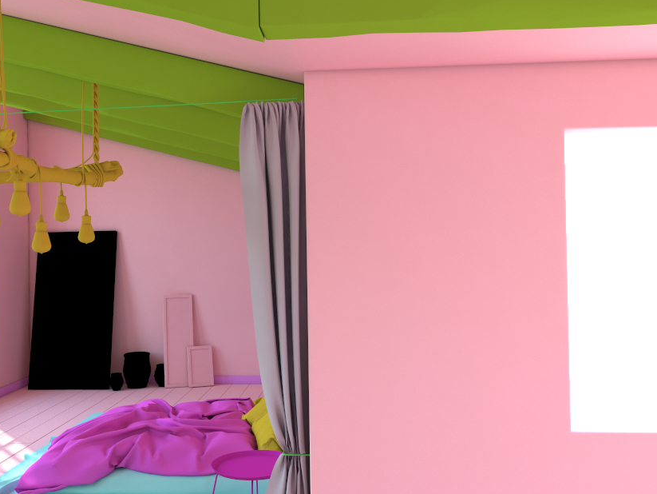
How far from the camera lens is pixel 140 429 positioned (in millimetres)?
5809

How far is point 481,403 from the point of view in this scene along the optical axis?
3.92 metres

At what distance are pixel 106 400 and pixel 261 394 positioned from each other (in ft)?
6.52

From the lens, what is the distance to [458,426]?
393cm

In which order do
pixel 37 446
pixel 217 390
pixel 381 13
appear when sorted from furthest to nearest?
pixel 217 390, pixel 37 446, pixel 381 13

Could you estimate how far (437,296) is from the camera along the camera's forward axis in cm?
393

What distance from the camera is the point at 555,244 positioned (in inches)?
154

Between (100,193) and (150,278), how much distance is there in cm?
143

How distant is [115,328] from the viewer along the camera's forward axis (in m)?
10.1

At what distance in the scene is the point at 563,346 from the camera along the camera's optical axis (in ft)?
12.8

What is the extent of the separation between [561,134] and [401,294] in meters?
1.23

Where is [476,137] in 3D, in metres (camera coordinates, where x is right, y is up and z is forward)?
(0.81, 0.60, 3.92)

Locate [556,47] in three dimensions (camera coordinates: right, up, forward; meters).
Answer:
(1.15, 1.00, 3.60)

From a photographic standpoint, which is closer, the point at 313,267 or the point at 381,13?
the point at 381,13

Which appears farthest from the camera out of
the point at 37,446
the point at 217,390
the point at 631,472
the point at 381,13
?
the point at 217,390

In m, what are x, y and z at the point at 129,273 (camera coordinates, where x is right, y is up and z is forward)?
(-2.87, -0.39, 10.10)

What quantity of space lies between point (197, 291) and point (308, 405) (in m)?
6.06

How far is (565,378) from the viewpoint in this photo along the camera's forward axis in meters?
3.91

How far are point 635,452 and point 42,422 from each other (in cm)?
637

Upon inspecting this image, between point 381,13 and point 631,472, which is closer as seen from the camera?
point 381,13

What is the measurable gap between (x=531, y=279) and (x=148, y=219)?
7.22 metres

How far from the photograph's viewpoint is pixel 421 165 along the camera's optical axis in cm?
393

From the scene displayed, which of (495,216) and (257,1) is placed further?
(495,216)
